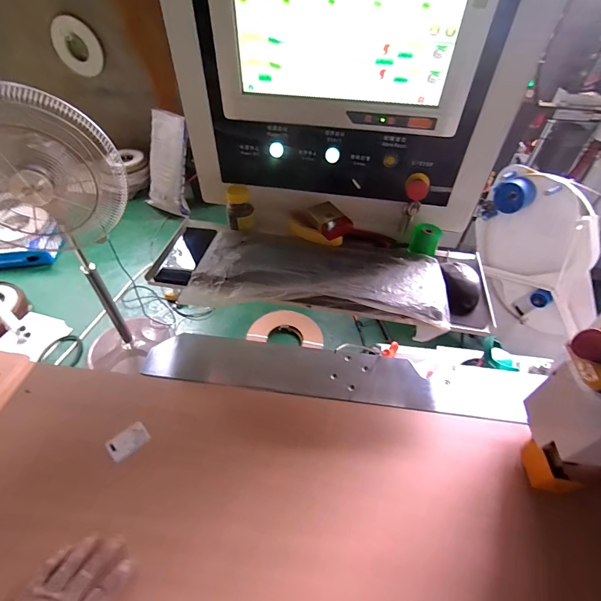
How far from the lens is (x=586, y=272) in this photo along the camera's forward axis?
4.318 feet

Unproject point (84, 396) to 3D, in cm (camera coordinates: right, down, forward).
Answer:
(-43.3, 19.2, 67.9)

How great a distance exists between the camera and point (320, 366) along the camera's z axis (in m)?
0.720

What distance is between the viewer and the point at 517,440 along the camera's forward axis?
1.870 feet

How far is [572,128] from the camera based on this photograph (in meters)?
1.716

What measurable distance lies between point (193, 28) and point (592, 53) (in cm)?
194.9

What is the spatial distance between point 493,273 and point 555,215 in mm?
391

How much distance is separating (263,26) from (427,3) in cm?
24.8

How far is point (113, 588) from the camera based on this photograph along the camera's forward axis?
43.4 cm

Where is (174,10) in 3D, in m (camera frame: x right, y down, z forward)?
(-0.204, -0.469, 0.550)

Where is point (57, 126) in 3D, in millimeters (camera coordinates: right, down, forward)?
(-781, -559, 1089)

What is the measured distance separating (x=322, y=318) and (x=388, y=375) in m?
1.244

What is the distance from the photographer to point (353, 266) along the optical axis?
64.0cm

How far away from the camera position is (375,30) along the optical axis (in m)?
0.519

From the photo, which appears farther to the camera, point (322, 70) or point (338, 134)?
point (338, 134)

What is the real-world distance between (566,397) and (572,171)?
1849 mm

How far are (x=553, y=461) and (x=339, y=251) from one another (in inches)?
19.08

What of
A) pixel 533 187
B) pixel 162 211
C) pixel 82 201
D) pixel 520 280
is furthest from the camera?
pixel 162 211

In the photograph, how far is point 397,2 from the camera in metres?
0.492

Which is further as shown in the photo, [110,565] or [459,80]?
[459,80]

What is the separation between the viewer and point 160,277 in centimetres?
67.1

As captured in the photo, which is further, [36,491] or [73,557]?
[36,491]

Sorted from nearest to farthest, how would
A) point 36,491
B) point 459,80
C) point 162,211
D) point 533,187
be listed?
1. point 459,80
2. point 36,491
3. point 533,187
4. point 162,211
